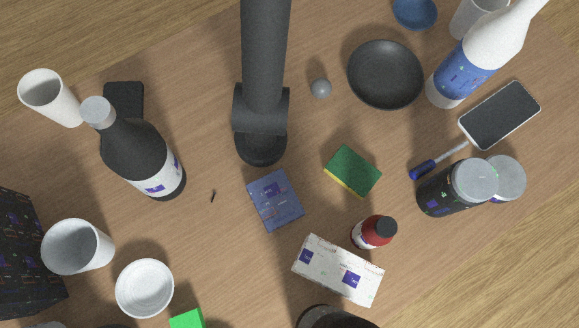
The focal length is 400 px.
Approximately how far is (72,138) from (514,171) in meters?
0.770

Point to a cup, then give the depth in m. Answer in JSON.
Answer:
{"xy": [45, 91], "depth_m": 0.656}

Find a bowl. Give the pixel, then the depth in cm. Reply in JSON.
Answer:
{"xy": [144, 288], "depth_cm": 63.8}

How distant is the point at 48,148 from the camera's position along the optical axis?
2.268 ft

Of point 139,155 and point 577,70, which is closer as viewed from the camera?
point 139,155

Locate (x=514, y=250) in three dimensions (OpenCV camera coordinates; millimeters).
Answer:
(872, 335, 1561)

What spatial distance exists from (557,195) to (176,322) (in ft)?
5.351

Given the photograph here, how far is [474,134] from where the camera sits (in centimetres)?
74.5

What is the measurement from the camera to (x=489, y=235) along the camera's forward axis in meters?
0.704

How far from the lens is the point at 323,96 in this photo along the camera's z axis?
0.727m

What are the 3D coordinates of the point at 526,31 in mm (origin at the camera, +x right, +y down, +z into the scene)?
(330, -184, 562)

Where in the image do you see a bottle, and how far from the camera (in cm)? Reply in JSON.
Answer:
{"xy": [134, 150], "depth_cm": 47.7}

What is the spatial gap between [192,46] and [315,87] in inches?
9.81

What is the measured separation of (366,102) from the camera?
0.724 metres

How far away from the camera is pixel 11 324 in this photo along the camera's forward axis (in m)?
0.614

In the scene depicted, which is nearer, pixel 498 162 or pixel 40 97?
pixel 40 97

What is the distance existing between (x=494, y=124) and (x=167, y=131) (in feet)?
1.973

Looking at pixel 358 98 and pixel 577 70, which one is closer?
pixel 358 98

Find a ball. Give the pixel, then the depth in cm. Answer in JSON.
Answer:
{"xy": [321, 87], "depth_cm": 71.6}

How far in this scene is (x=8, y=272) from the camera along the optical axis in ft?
1.664

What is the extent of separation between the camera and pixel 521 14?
0.530m
